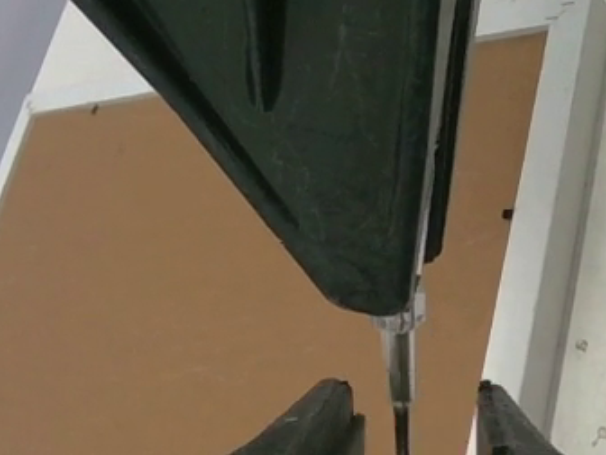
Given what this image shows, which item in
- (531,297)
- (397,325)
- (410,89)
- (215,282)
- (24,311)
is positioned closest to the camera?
(410,89)

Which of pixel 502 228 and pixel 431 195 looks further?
pixel 502 228

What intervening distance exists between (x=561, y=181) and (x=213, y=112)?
0.739ft

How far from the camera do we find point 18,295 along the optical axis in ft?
1.76

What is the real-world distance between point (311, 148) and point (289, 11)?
0.02m

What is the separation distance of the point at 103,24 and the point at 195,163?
36.2 centimetres

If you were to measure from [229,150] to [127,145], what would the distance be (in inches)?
16.66

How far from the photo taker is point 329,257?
116 mm

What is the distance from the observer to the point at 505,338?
29.1 cm

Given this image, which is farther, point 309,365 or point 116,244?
point 116,244

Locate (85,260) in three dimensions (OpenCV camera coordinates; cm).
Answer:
(-12.9, 2.2, 50.2)

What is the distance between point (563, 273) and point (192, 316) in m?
0.20

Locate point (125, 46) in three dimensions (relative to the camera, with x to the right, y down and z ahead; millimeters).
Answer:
(-22, -23, 110)

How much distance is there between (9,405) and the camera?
1.622 ft

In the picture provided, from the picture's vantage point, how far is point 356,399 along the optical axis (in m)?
0.33

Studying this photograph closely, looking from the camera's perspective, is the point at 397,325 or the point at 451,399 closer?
the point at 397,325

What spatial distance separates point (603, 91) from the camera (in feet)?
1.09

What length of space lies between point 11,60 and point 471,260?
1.725 ft

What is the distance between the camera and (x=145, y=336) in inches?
17.23

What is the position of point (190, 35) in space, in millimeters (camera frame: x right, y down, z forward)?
(-14, -25, 110)

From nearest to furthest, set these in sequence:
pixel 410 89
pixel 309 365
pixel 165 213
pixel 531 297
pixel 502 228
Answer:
pixel 410 89 < pixel 531 297 < pixel 502 228 < pixel 309 365 < pixel 165 213

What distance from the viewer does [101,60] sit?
632 mm

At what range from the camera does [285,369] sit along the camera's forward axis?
0.36m
